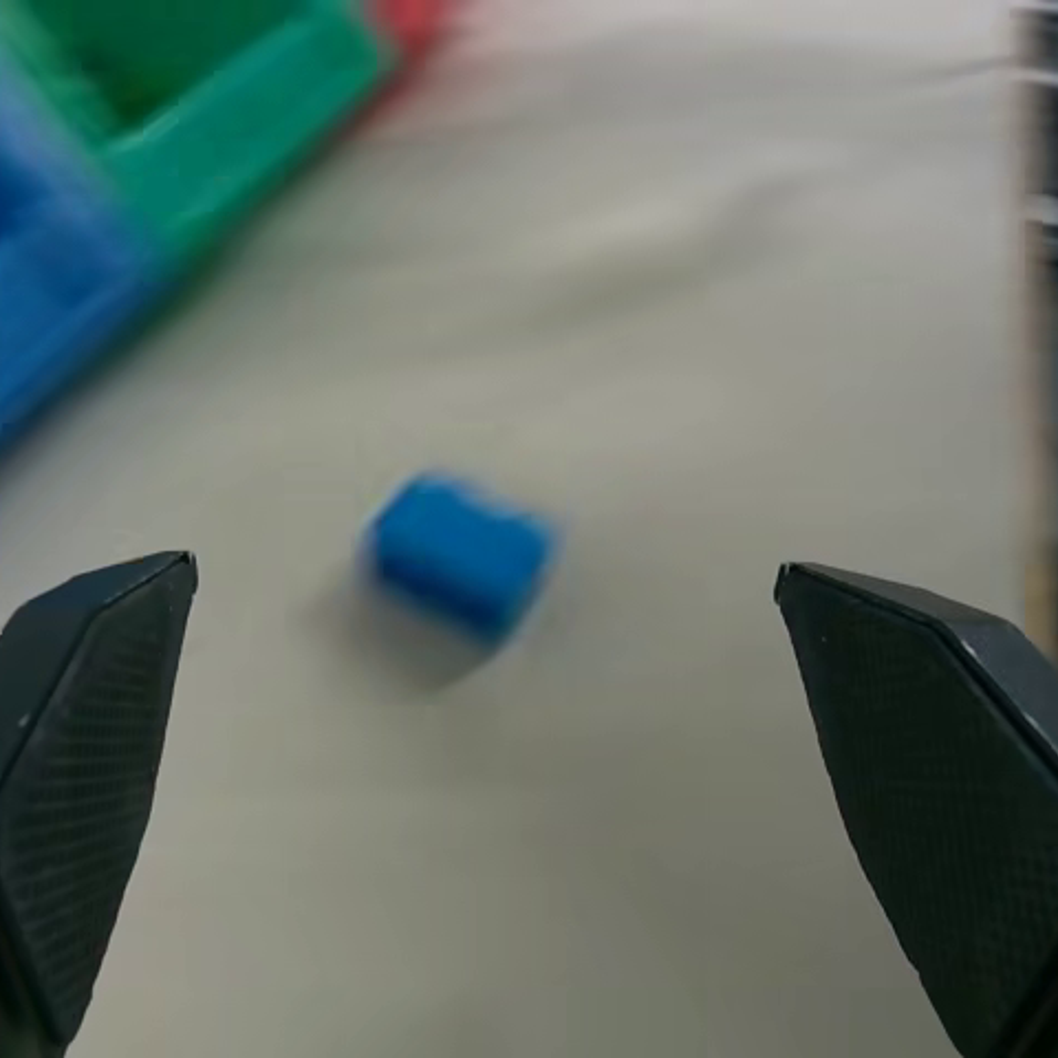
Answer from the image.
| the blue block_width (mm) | 34 |
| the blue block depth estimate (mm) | 165 |
